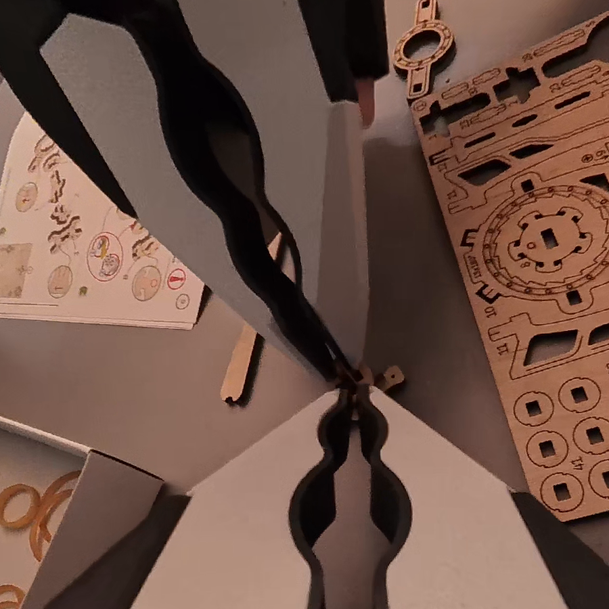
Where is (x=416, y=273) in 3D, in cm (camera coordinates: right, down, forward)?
(3.8, -0.8, 18.6)

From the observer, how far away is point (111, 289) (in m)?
0.247

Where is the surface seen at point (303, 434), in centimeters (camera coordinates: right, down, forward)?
(0.0, 2.8, 11.0)

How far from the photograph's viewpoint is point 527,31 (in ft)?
0.740

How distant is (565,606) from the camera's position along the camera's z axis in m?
0.063

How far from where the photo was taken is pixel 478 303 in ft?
0.547

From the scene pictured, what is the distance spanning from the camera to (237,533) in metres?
0.083

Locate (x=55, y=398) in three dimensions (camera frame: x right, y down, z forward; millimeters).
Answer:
(-102, 42, 232)

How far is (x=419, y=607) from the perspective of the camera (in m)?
0.066

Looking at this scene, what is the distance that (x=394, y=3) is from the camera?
272mm

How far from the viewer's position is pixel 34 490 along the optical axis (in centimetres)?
20.6

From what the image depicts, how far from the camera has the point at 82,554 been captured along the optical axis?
0.511 ft
